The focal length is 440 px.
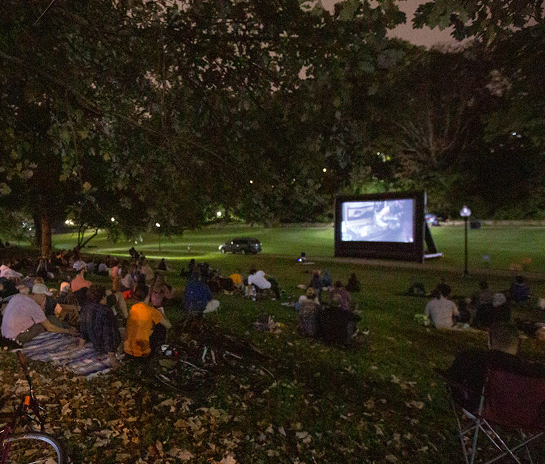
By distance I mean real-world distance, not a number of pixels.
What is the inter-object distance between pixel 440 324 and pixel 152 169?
22.5 ft

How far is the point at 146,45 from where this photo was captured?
6875 millimetres

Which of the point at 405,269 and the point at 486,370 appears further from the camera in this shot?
the point at 405,269

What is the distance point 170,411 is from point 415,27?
5070mm

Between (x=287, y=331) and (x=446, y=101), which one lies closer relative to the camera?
(x=287, y=331)

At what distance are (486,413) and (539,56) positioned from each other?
9153 millimetres

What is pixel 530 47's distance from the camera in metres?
10.5

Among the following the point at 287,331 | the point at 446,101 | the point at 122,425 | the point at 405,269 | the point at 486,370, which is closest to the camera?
the point at 486,370

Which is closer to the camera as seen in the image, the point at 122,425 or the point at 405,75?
the point at 122,425

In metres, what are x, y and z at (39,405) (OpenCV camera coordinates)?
(-2.29, 1.71, 4.34)

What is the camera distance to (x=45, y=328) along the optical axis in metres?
7.19

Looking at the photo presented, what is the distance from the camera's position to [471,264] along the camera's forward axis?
106 ft

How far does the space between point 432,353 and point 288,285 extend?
11.3 m

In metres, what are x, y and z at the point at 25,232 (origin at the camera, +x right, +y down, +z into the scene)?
(-10.36, 0.00, 18.55)

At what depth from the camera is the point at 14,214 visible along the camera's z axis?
53.8 feet

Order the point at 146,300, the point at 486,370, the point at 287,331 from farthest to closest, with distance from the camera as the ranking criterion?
the point at 287,331 → the point at 146,300 → the point at 486,370

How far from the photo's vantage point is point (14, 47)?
638 cm

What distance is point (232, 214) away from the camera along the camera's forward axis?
7.50 metres

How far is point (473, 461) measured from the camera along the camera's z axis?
4.21 metres

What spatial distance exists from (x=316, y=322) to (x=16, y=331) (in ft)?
16.6

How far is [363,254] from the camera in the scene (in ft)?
106

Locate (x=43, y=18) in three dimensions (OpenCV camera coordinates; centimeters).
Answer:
(-325, -302, 625)

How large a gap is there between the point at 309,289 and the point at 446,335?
309 centimetres
